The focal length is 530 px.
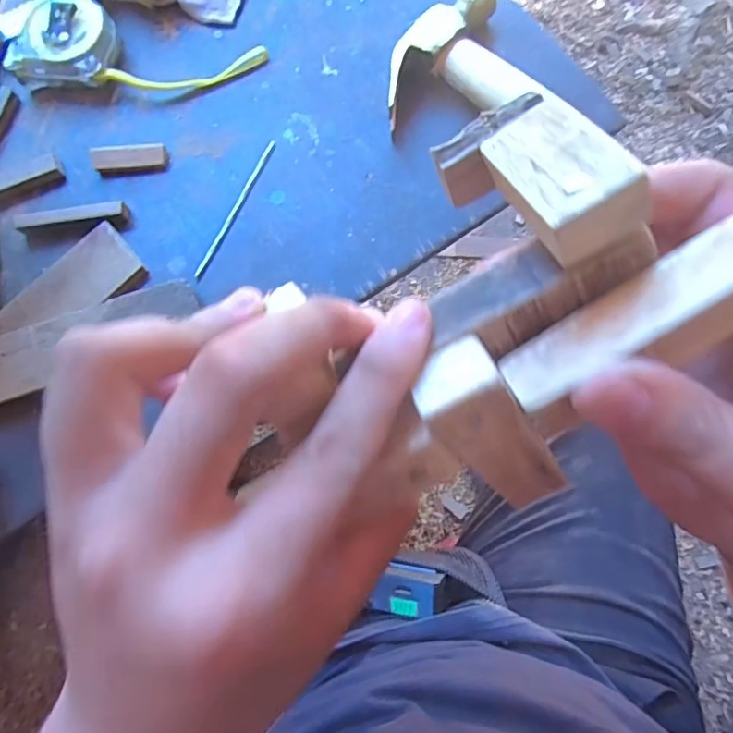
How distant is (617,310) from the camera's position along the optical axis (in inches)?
5.31

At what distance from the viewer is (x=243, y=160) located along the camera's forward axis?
38.1 centimetres

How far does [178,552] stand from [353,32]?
0.410 meters

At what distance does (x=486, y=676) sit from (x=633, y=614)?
0.202 meters

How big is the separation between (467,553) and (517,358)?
0.426 m

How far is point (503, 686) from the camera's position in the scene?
314mm

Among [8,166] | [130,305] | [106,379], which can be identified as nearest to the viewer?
[106,379]

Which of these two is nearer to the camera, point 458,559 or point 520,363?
point 520,363

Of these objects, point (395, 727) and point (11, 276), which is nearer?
point (395, 727)

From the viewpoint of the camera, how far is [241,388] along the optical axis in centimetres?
11.7

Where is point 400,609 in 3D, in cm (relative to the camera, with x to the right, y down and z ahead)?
(2.8, 20.3, 44.6)

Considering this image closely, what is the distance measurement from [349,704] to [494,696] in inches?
3.35

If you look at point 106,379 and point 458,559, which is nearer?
point 106,379

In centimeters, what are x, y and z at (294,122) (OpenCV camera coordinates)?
(-5.3, -17.8, 38.7)

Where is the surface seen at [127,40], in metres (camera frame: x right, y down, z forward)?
(-0.187, -0.254, 0.410)

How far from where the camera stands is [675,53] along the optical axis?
4.088 feet

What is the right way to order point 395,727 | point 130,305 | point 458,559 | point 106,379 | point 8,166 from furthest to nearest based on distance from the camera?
point 458,559 > point 8,166 > point 130,305 > point 395,727 > point 106,379

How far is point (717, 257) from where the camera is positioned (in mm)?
127

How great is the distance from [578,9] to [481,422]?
1529 mm

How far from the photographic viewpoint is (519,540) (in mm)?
499

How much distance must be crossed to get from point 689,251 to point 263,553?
123 mm

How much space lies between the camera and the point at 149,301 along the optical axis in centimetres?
34.6

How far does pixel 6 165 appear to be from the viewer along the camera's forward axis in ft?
1.267
